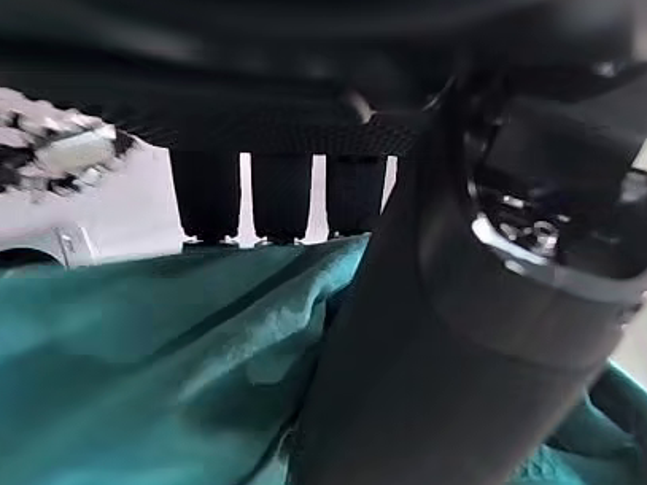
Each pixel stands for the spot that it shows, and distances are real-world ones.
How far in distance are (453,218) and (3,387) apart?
0.338ft

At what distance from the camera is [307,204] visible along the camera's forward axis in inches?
5.40

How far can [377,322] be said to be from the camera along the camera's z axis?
6.9 centimetres

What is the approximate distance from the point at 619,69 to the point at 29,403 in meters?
0.12

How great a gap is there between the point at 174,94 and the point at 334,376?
0.05 m

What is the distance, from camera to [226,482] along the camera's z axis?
0.11 m

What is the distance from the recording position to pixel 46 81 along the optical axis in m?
0.06

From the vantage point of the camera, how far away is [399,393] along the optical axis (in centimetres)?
6.9

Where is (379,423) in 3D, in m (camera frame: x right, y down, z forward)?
(0.009, 0.028, 0.074)

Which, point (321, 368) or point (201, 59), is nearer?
point (201, 59)

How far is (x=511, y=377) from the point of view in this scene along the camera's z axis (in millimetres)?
62

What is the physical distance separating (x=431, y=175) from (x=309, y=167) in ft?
0.23

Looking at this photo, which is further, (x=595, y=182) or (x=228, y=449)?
(x=228, y=449)

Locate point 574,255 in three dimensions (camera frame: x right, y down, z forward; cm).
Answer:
(3.0, 0.2, 5.8)

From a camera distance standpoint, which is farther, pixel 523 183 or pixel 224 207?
pixel 224 207

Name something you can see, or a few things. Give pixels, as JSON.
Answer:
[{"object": "teal garment", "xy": [35, 420]}]

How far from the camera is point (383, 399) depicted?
71 millimetres

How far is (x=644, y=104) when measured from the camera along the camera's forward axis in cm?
5.8
